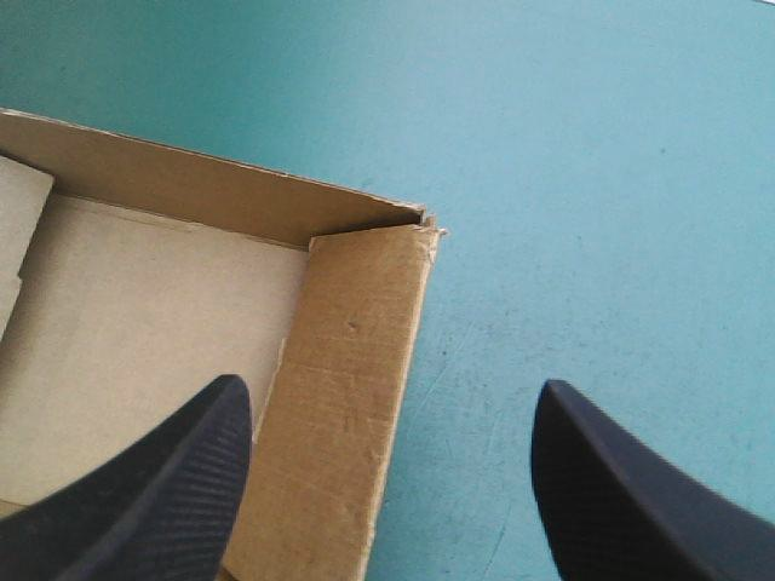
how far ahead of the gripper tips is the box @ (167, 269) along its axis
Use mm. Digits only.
234
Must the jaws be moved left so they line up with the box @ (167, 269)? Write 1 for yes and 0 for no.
1
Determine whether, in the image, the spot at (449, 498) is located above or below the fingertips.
below
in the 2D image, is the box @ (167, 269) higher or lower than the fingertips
higher
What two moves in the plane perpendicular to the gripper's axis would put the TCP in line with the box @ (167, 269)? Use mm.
left: 134; down: 59
